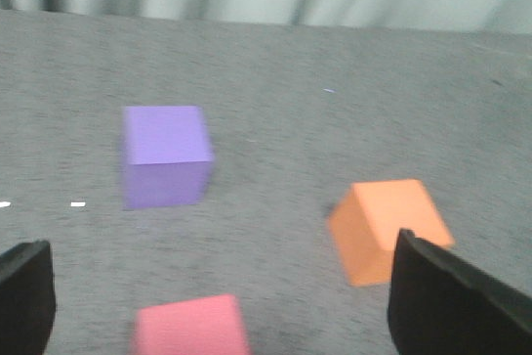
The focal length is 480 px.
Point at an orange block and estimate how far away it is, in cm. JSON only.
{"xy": [372, 212], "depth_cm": 36.3}
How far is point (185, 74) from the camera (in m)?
0.51
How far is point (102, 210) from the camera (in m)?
0.39
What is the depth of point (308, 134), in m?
0.49
